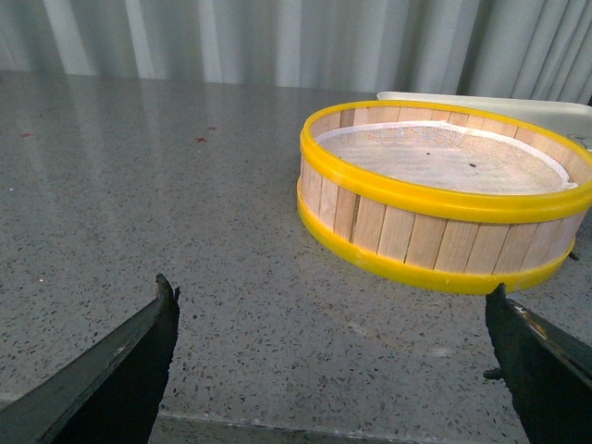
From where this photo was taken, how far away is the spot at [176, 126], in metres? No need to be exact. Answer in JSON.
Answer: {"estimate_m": 0.50}
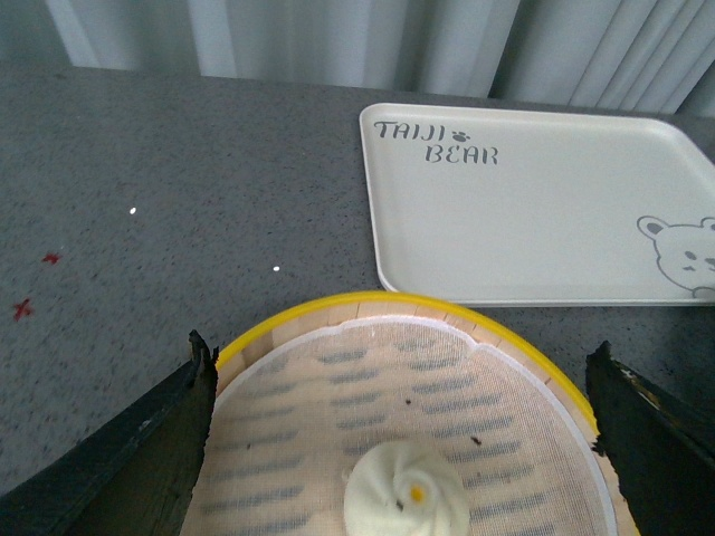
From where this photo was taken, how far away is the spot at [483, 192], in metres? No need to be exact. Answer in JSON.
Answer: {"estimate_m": 0.43}
